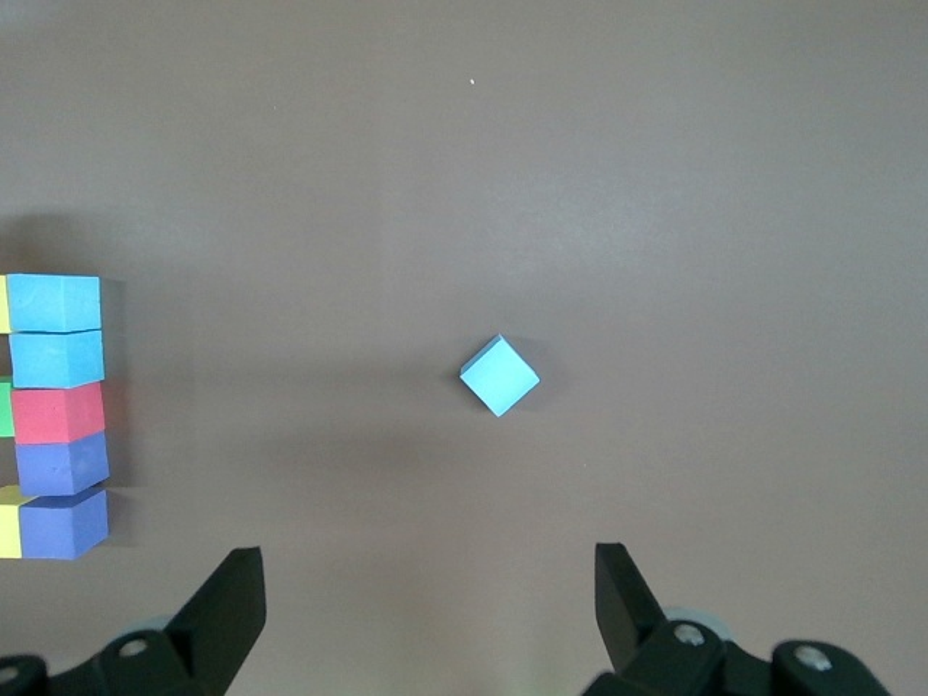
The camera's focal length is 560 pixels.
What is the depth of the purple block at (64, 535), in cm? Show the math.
True span ~ 6.8 cm
Endpoints: (62, 498), (66, 559)
Apparent span = sqrt((66 - 62)**2 + (559 - 498)**2) = 61 px
Depth = focal length * true span / apparent span = 560 * 6.8 / 61 = 62.4 cm
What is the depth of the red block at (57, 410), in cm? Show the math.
True span ~ 6.1 cm
Endpoints: (56, 388), (60, 443)
Apparent span = sqrt((60 - 56)**2 + (443 - 388)**2) = 55 px
Depth = focal length * true span / apparent span = 560 * 6.1 / 55 = 62.1 cm
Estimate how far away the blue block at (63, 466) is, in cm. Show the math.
True span ~ 5.8 cm
Endpoints: (59, 444), (68, 494)
Apparent span = sqrt((68 - 59)**2 + (494 - 444)**2) = 51 px
Depth = focal length * true span / apparent span = 560 * 5.8 / 51 = 63.7 cm
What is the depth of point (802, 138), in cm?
60.4
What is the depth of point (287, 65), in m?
0.610
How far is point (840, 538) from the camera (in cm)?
66.2
